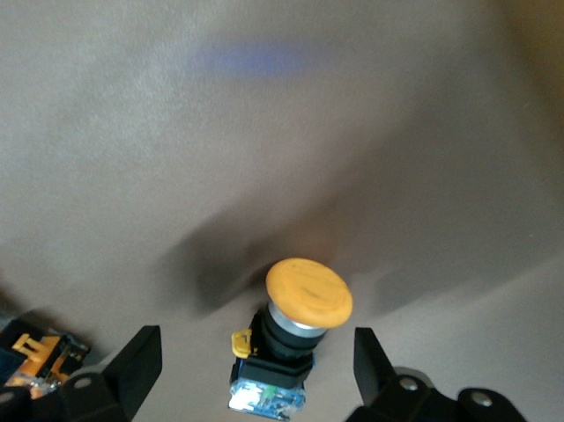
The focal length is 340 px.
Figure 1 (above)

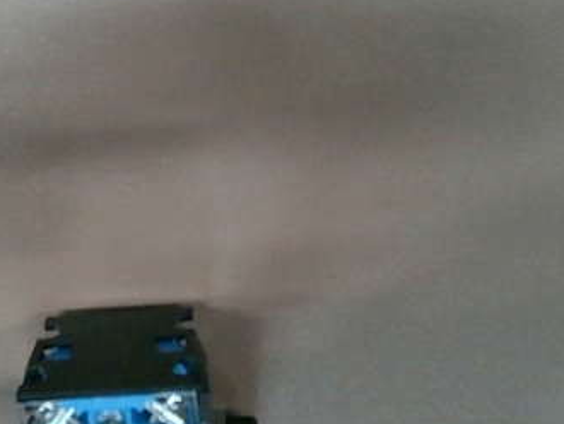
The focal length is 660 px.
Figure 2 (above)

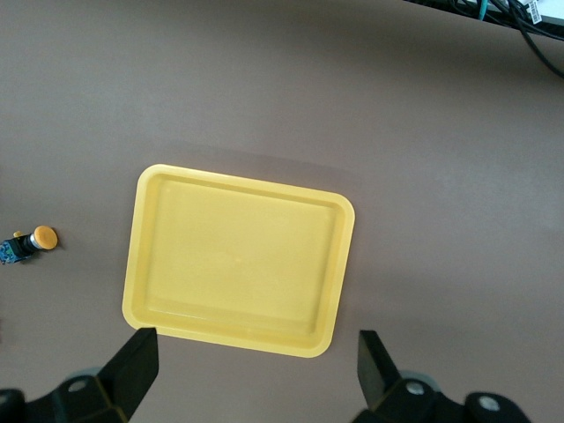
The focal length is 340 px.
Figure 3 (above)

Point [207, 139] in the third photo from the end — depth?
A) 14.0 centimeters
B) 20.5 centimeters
A) 14.0 centimeters
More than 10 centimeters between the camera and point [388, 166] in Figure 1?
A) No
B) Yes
B) Yes
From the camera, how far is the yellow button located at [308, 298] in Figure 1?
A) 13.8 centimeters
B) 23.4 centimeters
A) 13.8 centimeters
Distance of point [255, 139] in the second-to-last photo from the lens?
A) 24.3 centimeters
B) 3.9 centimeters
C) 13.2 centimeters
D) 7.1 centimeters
C) 13.2 centimeters
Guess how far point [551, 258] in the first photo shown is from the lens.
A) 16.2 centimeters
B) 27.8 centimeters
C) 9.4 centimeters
A) 16.2 centimeters
